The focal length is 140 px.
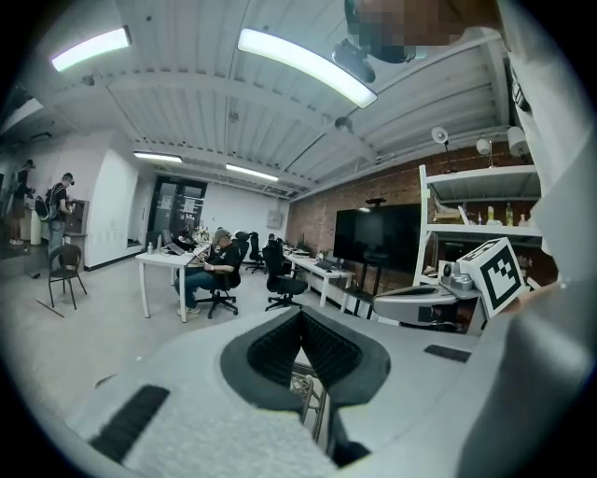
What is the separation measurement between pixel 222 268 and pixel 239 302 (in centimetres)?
85.3

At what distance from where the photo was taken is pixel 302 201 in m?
4.47

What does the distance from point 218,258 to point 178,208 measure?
146.86 inches

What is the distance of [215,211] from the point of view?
4.26 metres

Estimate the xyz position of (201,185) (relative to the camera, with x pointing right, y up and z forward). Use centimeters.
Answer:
(-328.3, 178.3, 408.2)

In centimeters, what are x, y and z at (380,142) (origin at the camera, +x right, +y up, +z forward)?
(133.0, 156.0, 185.5)

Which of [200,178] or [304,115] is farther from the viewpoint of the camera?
[200,178]

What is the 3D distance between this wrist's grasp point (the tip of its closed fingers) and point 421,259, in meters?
1.32

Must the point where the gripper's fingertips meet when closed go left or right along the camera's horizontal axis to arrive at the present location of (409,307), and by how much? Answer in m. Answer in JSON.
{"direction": "right", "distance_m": 0.115}

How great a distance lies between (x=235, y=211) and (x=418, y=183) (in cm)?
486.5

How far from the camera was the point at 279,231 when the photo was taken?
17.211 ft

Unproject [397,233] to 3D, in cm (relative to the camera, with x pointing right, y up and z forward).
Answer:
(106.5, 4.1, 133.3)

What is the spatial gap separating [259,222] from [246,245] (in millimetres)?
3089

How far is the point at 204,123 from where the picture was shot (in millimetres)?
1745

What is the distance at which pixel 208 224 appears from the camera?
419.2 cm

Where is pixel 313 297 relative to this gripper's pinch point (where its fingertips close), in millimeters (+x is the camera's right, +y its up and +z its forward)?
(319, -1231, 2775)

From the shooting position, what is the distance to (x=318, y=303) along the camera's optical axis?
8.461 feet

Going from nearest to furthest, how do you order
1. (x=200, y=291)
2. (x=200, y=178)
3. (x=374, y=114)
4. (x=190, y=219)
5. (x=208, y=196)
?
(x=374, y=114), (x=200, y=291), (x=190, y=219), (x=200, y=178), (x=208, y=196)

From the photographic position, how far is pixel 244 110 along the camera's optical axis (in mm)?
1564

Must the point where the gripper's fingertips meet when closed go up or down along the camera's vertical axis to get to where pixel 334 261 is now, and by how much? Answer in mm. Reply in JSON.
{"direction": "down", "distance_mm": 360}

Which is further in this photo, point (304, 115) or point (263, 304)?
point (263, 304)

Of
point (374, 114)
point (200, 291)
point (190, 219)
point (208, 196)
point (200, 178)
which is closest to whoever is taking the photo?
point (374, 114)

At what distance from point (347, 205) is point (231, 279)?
7.941 feet

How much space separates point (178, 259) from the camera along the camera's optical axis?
4.428 ft

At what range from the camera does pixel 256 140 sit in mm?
2317

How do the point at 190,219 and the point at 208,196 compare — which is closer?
the point at 190,219

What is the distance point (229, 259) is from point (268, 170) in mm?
2559
